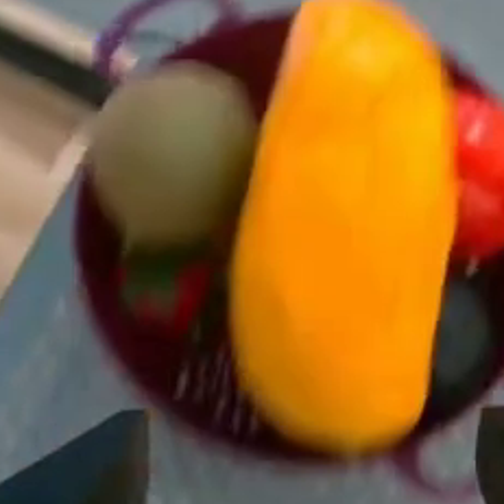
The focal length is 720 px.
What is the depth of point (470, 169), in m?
0.202
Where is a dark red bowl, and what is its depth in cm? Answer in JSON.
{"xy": [182, 372], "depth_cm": 23.6}
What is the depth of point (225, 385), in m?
0.238
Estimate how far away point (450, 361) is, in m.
0.218
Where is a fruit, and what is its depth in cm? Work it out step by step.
Location: (171, 145)
Endpoints: (172, 64), (172, 245)
Size in the image = 245 - 64 = 181 px
Actual size ~ 5.1 cm
Distance from the camera = focal length * actual size / size in the image = 720 * 5.1 / 181 = 20.3 cm
